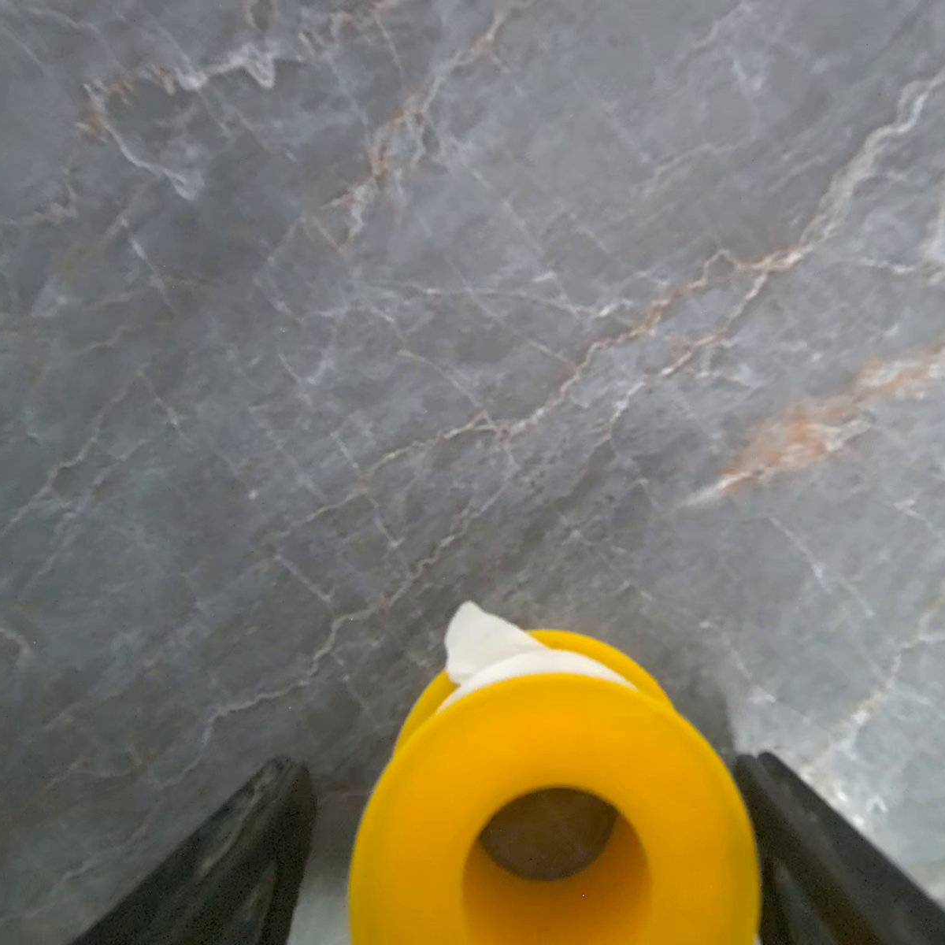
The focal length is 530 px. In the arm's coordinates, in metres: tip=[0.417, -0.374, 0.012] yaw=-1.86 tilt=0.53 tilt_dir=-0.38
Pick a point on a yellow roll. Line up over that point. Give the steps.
Yellow roll: at (553, 730)
Spot straight below the gripper: (519, 766)
Offset right in the picture ~ 0.004 m
Offset up in the picture ~ 0.016 m
Picture right, in the arm's axes = (cos(yaw), sin(yaw)) = (cos(-1.86), sin(-1.86)) = (-0.285, -0.958)
Picture up, in the arm's axes = (-sin(yaw), cos(yaw)) = (0.958, -0.285)
Move = offset right * picture right + offset up * picture up = 0.004 * (-0.285, -0.958) + 0.016 * (0.958, -0.285) = (0.014, -0.008) m
New position = tip + move = (0.417, -0.374) + (0.014, -0.008) = (0.431, -0.382) m
Length of the move = sqrt(0.014**2 + (-0.008)**2) = 0.016 m
Lined up before moving (within 0.02 m)? 0.016 < 0.02, so yes
